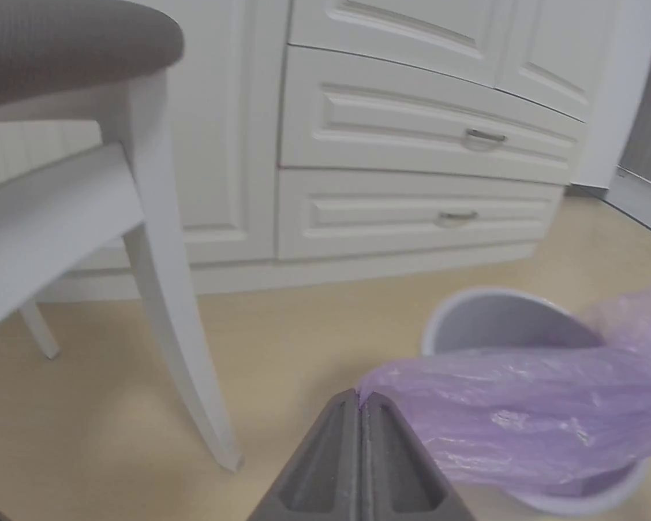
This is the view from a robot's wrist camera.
Estimate, in the real 3D scene, the distance from the spot at (574, 8) to the spot at (146, 221). Answer in a sentence.
The distance from the spot at (574, 8) to the spot at (146, 221) is 84.3 cm.
What's the z-distance of the spot at (337, 316) from the camera? Answer in a sentence.
The photo places the spot at (337, 316) at a depth of 57.8 cm.
Give me the depth of the spot at (427, 217). Answer in a sentence.
Relative to the camera, the spot at (427, 217) sits at a depth of 60.9 cm.
Hey, which is nearer the camera, the spot at (524, 32) or the spot at (146, 221)? Answer in a sentence.
Checking the spot at (524, 32) against the spot at (146, 221), the one with less depth is the spot at (146, 221).
Quick one: depth of the spot at (574, 8)? Answer in a sentence.
From the viewpoint of this photo, the spot at (574, 8) is 37.7 cm away.
What depth does the camera see the spot at (347, 246) at? Answer in a sentence.
Looking through the camera, the spot at (347, 246) is about 59.6 cm away.
